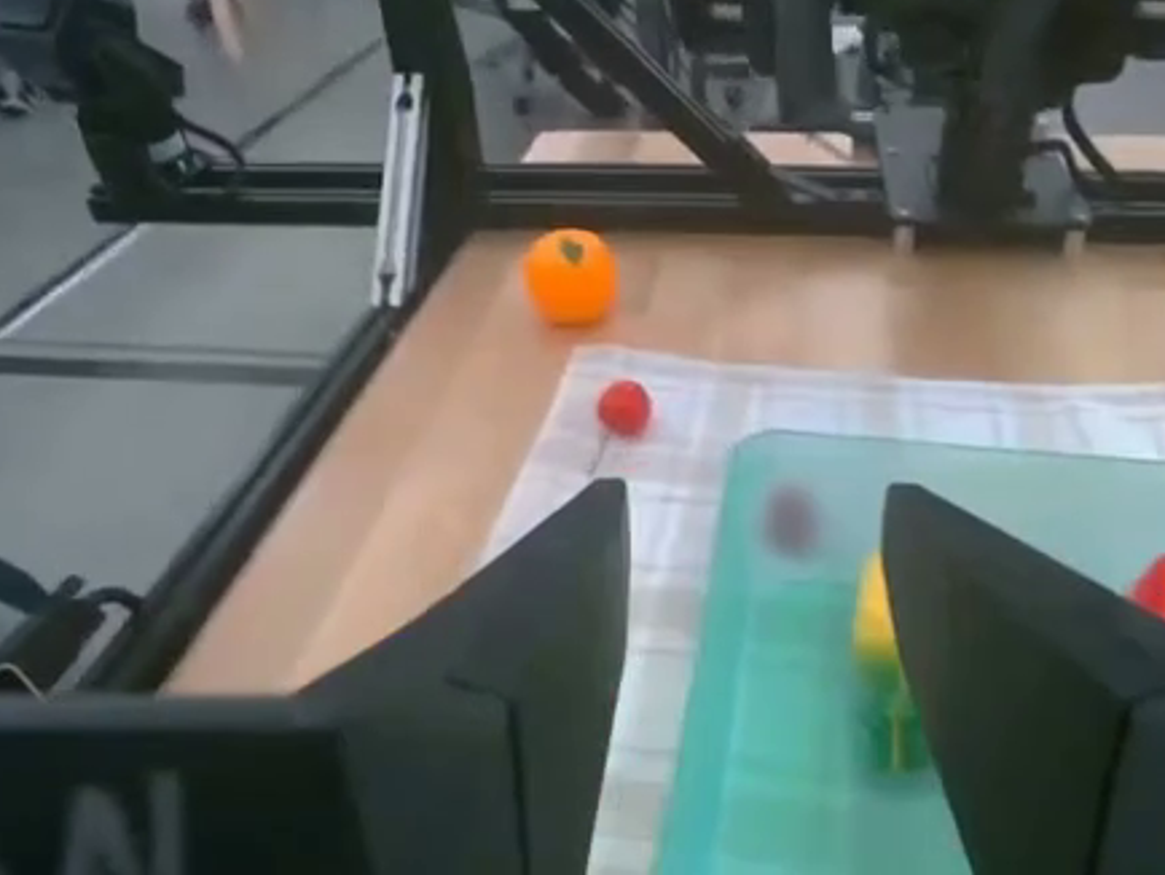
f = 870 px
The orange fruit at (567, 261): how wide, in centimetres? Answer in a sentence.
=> For the orange fruit at (567, 261), the width is 5.1 cm.
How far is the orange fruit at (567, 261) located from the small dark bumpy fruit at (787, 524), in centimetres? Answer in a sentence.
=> The real-world distance between the orange fruit at (567, 261) and the small dark bumpy fruit at (787, 524) is approximately 22.0 cm.
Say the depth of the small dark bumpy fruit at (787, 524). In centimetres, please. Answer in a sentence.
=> In camera coordinates, the small dark bumpy fruit at (787, 524) has a depth of 32.2 cm.
